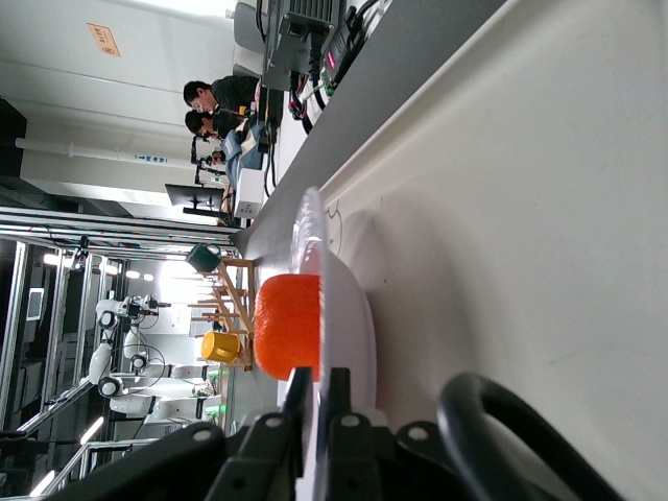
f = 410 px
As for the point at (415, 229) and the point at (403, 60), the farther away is the point at (403, 60).
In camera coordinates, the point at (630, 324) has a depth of 3.5 inches.
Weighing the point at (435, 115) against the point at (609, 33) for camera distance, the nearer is the point at (609, 33).
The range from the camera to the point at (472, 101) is 6.2 inches.
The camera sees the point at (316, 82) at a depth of 16.8 inches.
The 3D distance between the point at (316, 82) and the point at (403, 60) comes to 8.4 inches.
